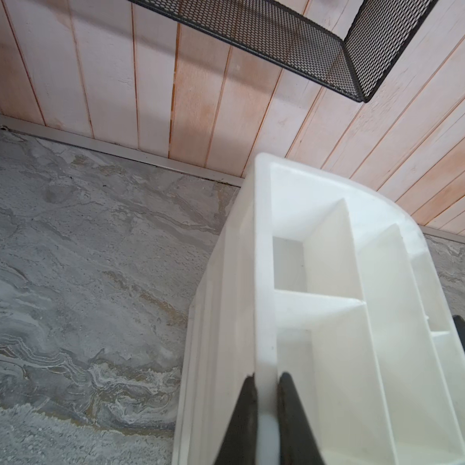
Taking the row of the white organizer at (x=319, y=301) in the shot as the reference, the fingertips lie below it.
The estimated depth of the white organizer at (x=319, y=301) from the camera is 0.156 m.
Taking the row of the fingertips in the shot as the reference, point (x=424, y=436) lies below it.
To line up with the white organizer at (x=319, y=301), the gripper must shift right.
